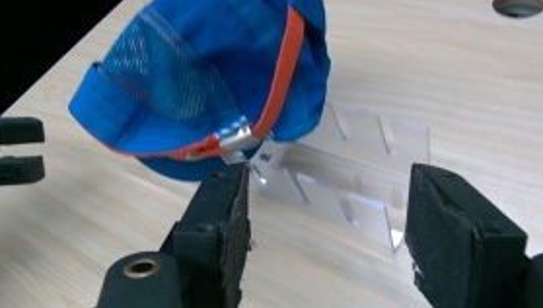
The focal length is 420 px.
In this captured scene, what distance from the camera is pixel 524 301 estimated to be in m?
0.069

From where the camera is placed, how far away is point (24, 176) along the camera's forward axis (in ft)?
1.109

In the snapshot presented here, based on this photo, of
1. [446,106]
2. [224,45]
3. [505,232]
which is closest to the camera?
[505,232]

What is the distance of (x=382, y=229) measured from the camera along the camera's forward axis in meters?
0.270

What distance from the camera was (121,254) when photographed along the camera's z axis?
1.240ft

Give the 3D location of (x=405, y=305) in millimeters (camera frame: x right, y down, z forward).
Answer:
(90, 101, 274)

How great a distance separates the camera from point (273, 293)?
12.16 inches

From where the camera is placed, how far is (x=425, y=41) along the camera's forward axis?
410 millimetres

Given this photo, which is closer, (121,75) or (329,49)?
(121,75)

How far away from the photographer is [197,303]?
76 millimetres

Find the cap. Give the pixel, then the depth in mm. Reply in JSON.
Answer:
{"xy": [211, 61], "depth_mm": 239}

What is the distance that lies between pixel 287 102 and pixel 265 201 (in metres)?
0.121

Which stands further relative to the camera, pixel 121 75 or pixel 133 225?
pixel 133 225

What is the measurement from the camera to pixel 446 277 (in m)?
0.081

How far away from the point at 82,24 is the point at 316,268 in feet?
4.071

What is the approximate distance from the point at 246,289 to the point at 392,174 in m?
0.146

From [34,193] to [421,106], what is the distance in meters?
0.408

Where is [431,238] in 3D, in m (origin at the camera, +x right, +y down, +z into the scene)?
(0.034, 0.018, 0.088)
